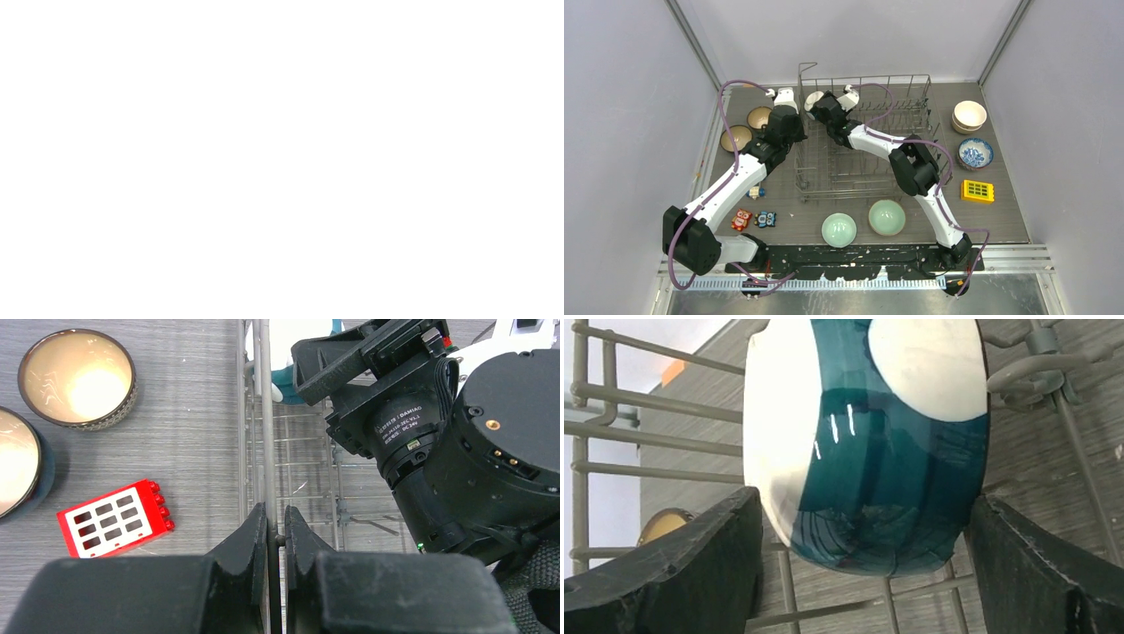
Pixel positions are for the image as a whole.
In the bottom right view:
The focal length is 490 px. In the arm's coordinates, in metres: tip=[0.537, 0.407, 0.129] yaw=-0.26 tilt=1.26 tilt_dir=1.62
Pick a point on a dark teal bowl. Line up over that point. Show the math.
Dark teal bowl: at (888, 439)
Where the gripper would land: (864, 504)
Error right in the image ≈ 0.024 m
Error up in the image ≈ 0.012 m
Image right, in the arm's axes = (cos(yaw), sin(yaw)) = (cos(-0.26), sin(-0.26)) = (0.966, -0.257)
Image up, in the arm's axes = (-sin(yaw), cos(yaw)) = (0.257, 0.966)
Move = error right × image right + error up × image up = 0.024 × (0.966, -0.257) + 0.012 × (0.257, 0.966) = (0.026, 0.005) m
New position = tip + move = (0.537, 0.407) + (0.026, 0.005) = (0.563, 0.412) m
Length of the move = √(0.026² + 0.005²) = 0.026 m
Lined up before the move (within 0.02 m)? 0.026 ≥ 0.02, so no
